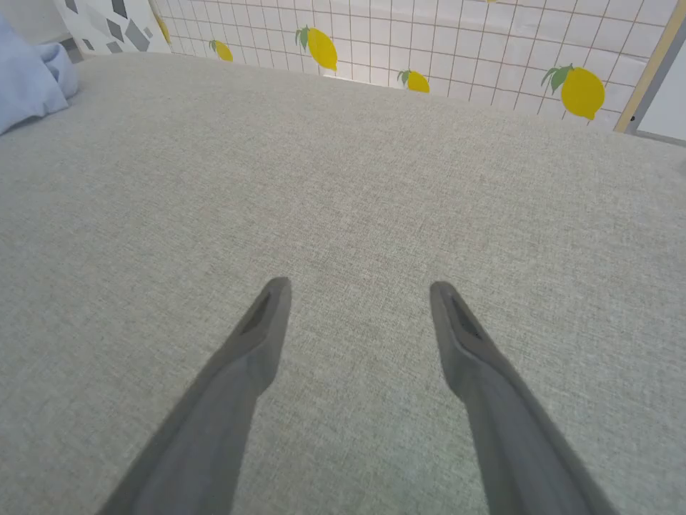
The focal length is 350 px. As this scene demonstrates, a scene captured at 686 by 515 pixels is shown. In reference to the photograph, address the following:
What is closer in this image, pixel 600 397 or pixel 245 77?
pixel 600 397

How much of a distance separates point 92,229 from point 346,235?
0.492 ft

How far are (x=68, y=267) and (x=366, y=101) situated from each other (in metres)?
0.25

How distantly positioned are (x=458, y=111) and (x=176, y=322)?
27.0 centimetres

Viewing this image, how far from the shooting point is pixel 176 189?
0.735 feet

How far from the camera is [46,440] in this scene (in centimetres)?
13.5

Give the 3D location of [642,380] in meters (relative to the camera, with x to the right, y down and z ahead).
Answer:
(0.116, 0.048, 0.131)

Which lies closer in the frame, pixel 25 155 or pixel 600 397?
pixel 600 397

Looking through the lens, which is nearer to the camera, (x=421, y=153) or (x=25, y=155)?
(x=421, y=153)

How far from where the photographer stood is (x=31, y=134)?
294mm

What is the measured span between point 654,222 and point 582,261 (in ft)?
0.21

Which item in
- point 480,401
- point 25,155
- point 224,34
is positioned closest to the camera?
point 480,401

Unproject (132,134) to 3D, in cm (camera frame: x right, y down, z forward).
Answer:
(-16.6, -9.7, 27.7)

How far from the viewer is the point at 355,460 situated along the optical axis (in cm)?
12.2

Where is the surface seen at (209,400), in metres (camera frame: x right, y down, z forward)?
(-0.025, 0.027, 0.067)

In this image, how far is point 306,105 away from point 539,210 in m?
0.20

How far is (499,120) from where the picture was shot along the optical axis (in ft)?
0.93

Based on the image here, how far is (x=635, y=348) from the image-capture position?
0.14 m

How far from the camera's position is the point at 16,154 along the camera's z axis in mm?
272

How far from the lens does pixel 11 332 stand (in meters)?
0.17

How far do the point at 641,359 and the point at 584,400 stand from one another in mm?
33

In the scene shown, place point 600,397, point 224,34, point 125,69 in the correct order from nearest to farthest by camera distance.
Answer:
point 600,397 < point 125,69 < point 224,34

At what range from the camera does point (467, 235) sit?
186mm
